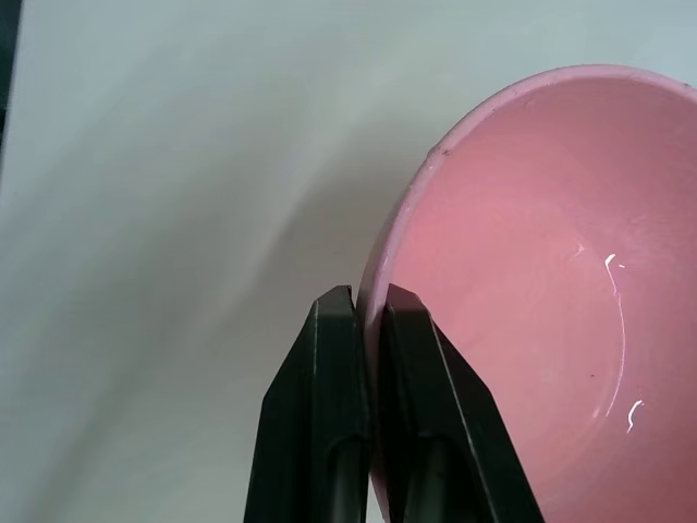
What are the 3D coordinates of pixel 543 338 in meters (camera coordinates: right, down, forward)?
(0.067, 0.026, 0.143)

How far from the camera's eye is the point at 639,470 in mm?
144

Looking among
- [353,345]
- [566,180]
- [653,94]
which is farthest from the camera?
[566,180]

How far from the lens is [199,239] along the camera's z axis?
0.17 meters

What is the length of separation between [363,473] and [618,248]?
13.2 centimetres

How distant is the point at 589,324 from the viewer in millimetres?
148

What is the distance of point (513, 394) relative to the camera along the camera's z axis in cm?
13.9

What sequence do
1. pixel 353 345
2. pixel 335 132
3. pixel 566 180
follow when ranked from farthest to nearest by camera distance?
pixel 335 132, pixel 566 180, pixel 353 345

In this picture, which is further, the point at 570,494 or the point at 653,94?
the point at 570,494

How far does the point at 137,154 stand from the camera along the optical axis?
174 mm

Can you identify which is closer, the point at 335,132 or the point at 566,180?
the point at 566,180

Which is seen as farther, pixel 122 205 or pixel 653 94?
pixel 122 205

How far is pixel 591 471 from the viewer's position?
14.3cm

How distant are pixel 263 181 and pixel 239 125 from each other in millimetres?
27

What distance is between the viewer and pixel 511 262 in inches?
5.41

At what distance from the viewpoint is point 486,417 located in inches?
2.44

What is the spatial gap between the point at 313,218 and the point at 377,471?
0.377 ft

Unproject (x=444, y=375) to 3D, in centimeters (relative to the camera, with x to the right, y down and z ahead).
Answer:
(1.6, 1.7, 6.5)

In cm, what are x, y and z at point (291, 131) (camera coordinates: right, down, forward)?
(-2.2, -5.5, 18.2)

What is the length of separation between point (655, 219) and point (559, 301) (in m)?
0.04

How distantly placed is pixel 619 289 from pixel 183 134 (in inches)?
6.92

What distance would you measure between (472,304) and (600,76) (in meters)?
0.07

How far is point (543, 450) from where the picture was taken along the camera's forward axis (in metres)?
0.14
